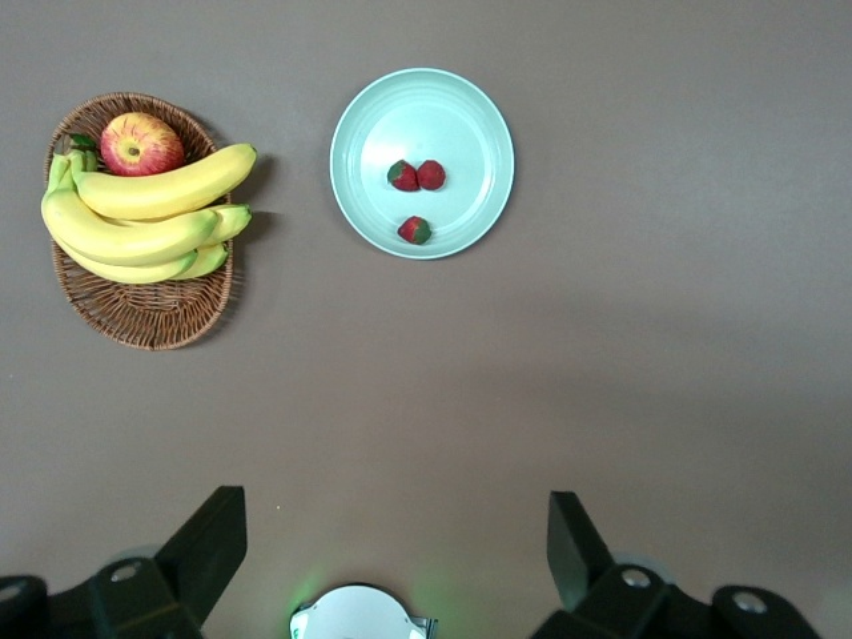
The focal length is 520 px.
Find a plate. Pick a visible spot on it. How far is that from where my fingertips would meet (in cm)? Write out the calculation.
Where the fingertips would meet: pixel (397, 520), depth ≈ 16.4 cm
Plate: pixel (374, 112), depth ≈ 55.7 cm
Ahead = object depth − fingertip depth = 55.7 − 16.4 = 39.3 cm
Right of the fingertips ≈ -5.0 cm
Down from the fingertips ≈ -29.3 cm
Straight-line distance = √(ahead² + right² + down²) = √(39.3² + (-5.0)² + (-29.3)²) = 49.3 cm
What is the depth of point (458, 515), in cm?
67.4
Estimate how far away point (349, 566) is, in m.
0.696
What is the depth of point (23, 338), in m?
0.631
